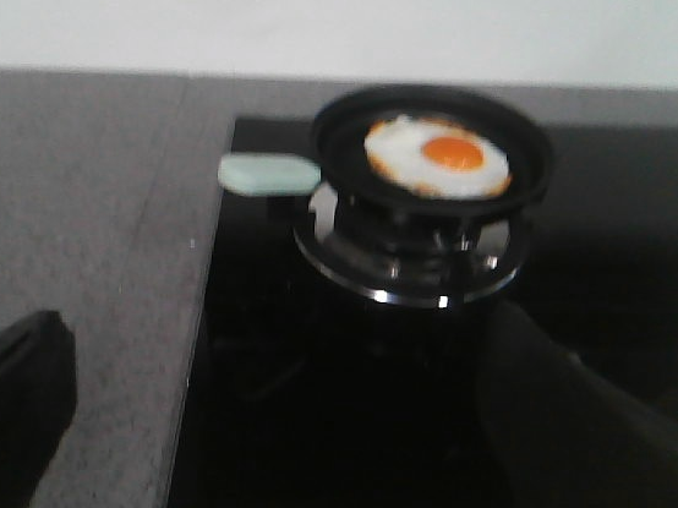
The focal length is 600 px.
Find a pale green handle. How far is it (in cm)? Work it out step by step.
Location: (247, 174)
Edges: (218, 175), (320, 175)
Apparent span = 320 − 218 = 102 px
Physical span ≈ 6.1 cm
Depth = focal length × physical span / apparent span = 600 × 6.1 / 102 = 35.9 cm
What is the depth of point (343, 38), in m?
0.650
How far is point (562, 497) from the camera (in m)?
0.080
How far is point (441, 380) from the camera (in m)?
0.363
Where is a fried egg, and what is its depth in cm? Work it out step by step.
Location: (432, 157)
Edges: (366, 150), (508, 167)
Apparent span = √((508 − 366)² + (167 − 150)²) = 143 px
Physical span ≈ 9.6 cm
Depth = focal length × physical span / apparent span = 600 × 9.6 / 143 = 40.3 cm
